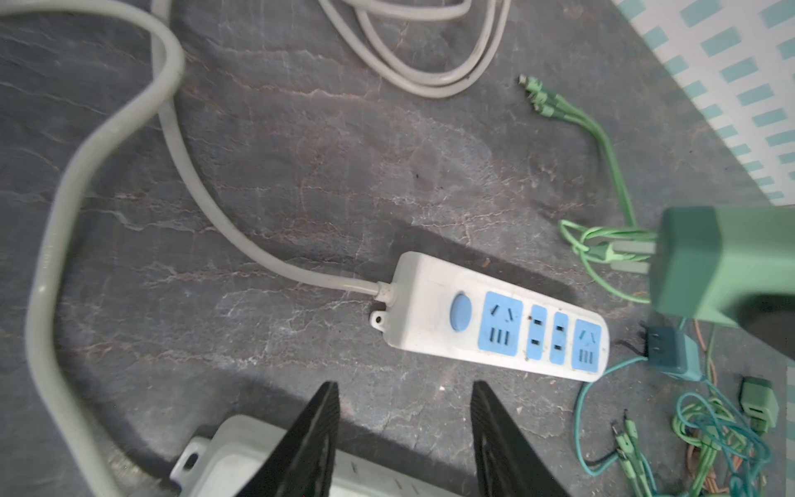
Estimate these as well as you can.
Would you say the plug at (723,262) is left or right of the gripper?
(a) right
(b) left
(a) right
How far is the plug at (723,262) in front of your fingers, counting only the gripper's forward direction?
20 millimeters.
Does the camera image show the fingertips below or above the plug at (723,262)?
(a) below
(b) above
(a) below
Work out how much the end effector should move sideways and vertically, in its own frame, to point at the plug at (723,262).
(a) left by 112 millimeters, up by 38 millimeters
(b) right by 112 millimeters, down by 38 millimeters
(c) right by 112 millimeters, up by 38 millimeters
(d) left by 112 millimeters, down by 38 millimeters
(c) right by 112 millimeters, up by 38 millimeters
